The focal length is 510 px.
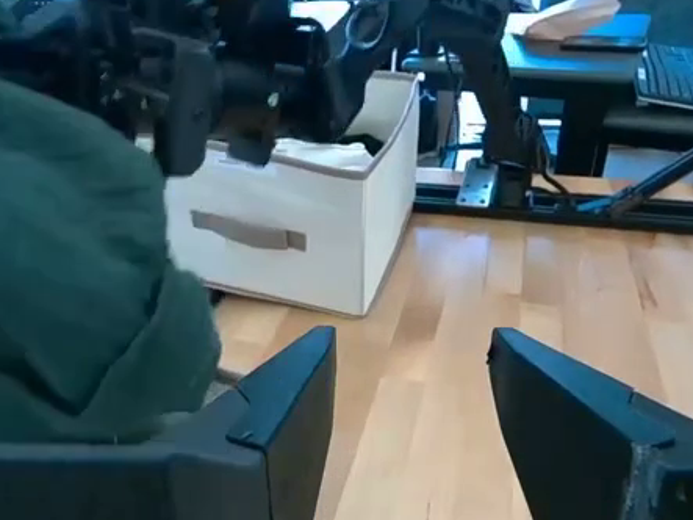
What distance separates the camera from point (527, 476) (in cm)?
8.3

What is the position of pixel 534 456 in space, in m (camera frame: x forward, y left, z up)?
(0.083, -0.031, -0.032)

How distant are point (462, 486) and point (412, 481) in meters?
0.04

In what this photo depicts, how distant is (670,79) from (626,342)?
0.77 metres

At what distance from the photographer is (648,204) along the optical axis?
2.671 feet

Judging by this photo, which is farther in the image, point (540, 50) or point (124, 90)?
point (540, 50)

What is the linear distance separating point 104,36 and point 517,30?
121.8 centimetres

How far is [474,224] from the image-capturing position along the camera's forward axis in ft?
2.72

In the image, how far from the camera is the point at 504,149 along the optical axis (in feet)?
2.31

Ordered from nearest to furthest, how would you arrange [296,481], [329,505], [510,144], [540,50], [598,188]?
1. [296,481]
2. [329,505]
3. [510,144]
4. [598,188]
5. [540,50]

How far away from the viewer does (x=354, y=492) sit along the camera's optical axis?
440mm

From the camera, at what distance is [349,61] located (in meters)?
0.38

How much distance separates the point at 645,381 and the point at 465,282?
0.814 ft

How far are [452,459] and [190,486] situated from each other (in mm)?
467

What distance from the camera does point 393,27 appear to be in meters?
0.41

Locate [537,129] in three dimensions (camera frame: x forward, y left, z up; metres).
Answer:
(0.703, -0.267, 0.182)

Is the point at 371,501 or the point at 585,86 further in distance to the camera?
the point at 585,86

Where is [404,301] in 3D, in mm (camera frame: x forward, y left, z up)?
(671, -77, -55)

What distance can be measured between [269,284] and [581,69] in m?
0.81

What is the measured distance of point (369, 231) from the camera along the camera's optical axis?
577mm

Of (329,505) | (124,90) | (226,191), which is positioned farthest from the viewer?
(226,191)

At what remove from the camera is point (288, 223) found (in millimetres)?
582

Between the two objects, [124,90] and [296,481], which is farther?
[124,90]
